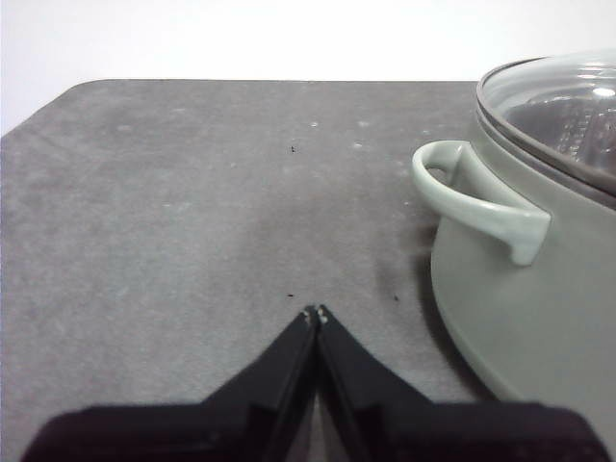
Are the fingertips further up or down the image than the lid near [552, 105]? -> down
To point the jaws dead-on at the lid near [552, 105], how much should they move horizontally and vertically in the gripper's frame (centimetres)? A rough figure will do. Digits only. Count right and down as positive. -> (15, -5)
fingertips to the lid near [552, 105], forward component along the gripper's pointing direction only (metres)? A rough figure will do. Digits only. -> 0.18
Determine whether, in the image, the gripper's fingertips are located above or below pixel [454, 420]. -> above
